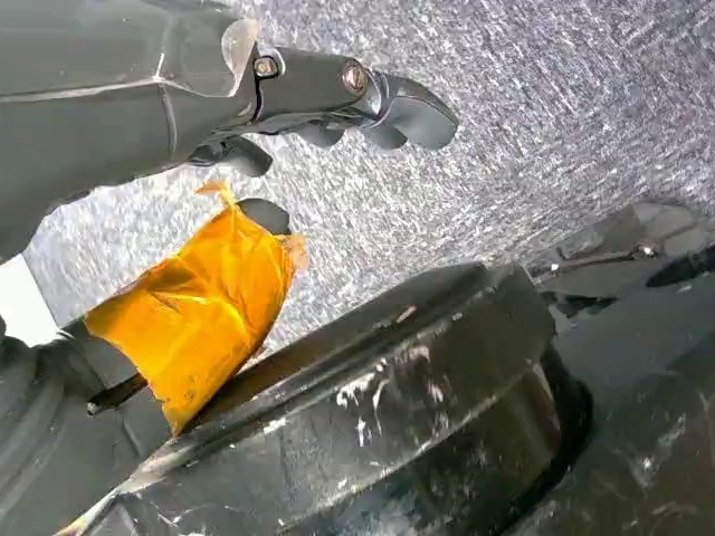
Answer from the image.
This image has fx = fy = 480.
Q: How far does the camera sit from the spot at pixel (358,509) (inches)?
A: 3.7
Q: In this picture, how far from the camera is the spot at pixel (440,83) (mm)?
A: 885
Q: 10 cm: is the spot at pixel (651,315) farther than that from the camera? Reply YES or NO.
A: YES
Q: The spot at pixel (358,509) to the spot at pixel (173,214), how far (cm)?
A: 131.5
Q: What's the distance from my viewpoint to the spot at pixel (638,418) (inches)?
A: 4.6
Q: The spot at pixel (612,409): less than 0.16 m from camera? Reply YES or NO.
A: YES
